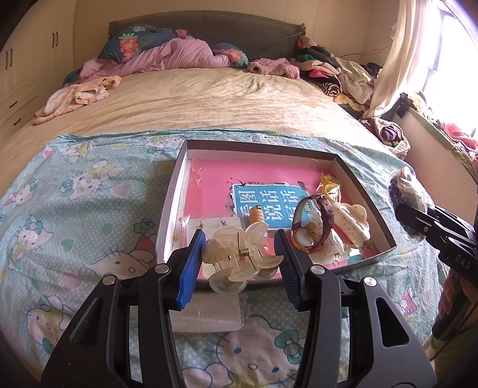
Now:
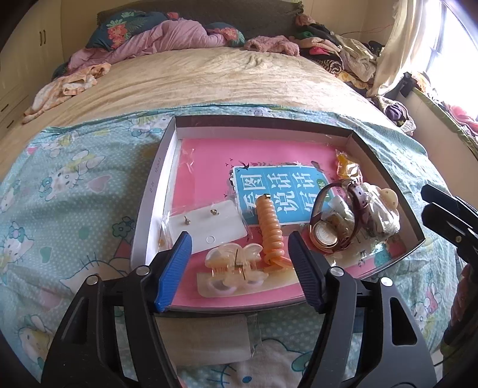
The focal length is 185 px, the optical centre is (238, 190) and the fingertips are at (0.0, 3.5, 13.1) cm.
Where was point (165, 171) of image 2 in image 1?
[178, 184]
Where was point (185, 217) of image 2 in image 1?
[201, 223]
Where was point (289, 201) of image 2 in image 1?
[276, 212]
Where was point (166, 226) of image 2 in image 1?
[184, 228]
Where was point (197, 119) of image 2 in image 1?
[204, 143]
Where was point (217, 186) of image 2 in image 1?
[220, 198]
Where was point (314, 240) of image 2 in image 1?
[294, 242]
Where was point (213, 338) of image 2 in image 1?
[211, 309]
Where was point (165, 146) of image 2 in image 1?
[179, 165]
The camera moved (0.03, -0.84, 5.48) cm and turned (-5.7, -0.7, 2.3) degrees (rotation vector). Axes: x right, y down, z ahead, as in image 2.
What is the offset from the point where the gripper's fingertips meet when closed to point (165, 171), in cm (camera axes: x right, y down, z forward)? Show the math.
Match in image 1: (178, 184)
Lens distortion: too large to triangulate
Depth by eye: about 19.1 cm
Right of the camera: about -8.1 cm
Down from the camera: about -2.1 cm
From the fingertips = (right, down, depth) - fingertips = (-8.1, -2.1, 19.1) - (0.0, 3.5, 13.1) = (-8.1, -5.6, 6.0) cm
Between the fingers? no
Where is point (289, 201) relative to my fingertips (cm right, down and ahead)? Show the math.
Match in image 1: (276, 212)
Lens distortion: too large to triangulate
Depth by eye: about 19.4 cm
Right of the camera: about 5.5 cm
Down from the camera: about 1.2 cm
From the fingertips = (right, down, depth) - fingertips = (5.5, 1.2, 19.4) - (0.0, 3.5, 13.1) = (5.5, -2.3, 6.3) cm
Between the fingers? no
